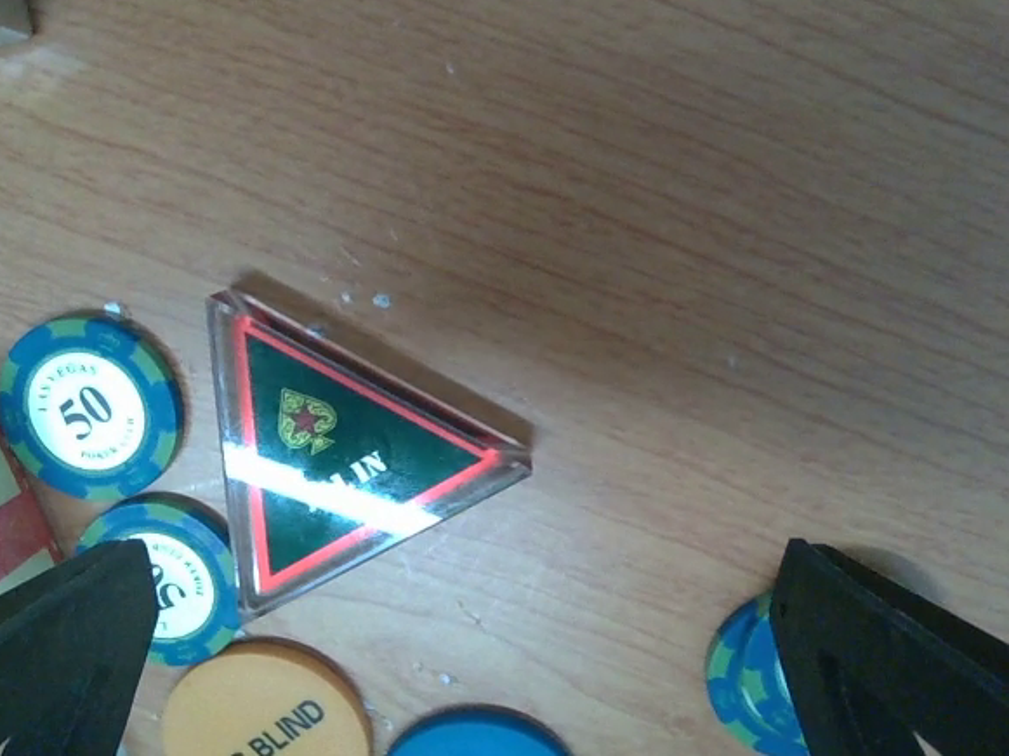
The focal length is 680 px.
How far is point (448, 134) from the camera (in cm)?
12.6
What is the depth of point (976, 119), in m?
0.117
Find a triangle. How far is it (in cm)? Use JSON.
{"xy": [341, 459], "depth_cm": 13.7}
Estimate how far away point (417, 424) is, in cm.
13.4
